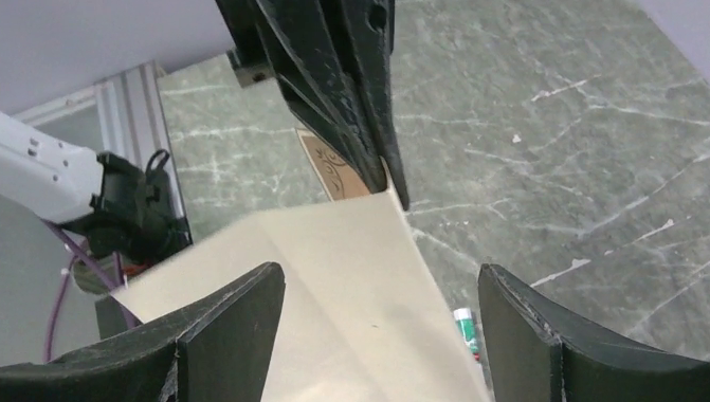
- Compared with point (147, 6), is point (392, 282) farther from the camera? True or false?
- false
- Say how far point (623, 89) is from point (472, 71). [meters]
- 0.205 m
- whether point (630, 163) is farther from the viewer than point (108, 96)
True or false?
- false
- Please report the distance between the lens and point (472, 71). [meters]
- 0.642 m
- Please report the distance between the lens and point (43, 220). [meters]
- 0.458 m
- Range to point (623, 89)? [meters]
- 0.590 m
